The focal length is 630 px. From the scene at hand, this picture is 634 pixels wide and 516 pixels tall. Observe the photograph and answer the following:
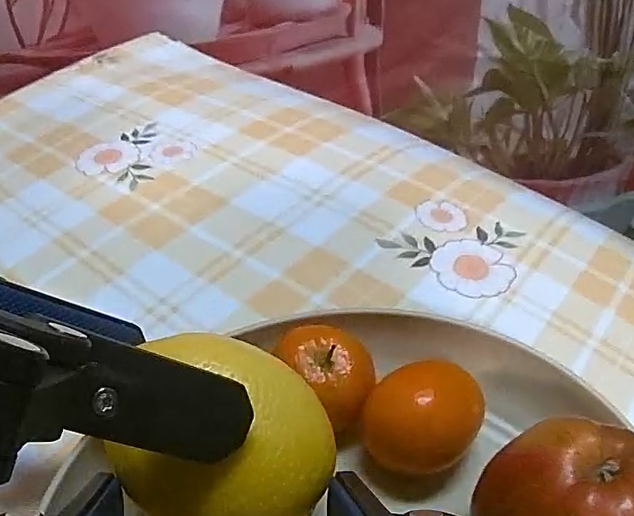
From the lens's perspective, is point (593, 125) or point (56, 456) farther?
point (593, 125)

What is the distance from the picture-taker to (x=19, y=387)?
75 mm

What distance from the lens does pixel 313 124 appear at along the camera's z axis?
385mm

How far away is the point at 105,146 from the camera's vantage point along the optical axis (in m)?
0.364

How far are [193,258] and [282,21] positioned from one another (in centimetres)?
36.6

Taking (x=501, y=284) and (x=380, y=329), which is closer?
(x=380, y=329)

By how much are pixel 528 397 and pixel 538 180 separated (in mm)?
627

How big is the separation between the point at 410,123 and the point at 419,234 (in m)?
0.418

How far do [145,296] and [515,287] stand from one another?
16.3 centimetres

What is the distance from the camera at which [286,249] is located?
292 mm

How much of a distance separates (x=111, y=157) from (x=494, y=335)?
0.244 metres

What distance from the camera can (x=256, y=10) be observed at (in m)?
0.557

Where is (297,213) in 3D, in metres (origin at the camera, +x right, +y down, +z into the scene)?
(-0.009, -0.022, 0.313)

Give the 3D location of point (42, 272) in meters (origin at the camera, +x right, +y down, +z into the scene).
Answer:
(-0.128, 0.005, 0.279)

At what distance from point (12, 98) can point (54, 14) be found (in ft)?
0.404

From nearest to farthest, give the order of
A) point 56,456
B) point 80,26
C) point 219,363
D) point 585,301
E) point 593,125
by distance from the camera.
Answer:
1. point 219,363
2. point 56,456
3. point 585,301
4. point 80,26
5. point 593,125

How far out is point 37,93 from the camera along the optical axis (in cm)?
43.1

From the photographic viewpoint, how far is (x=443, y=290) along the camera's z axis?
10.73 inches

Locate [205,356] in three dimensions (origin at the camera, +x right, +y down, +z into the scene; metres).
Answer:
(-0.028, 0.025, 0.156)

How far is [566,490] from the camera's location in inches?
5.44

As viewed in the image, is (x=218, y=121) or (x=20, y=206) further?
(x=218, y=121)

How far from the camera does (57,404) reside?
0.099m

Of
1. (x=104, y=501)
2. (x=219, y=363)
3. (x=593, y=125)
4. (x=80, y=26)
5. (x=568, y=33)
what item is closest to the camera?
(x=104, y=501)
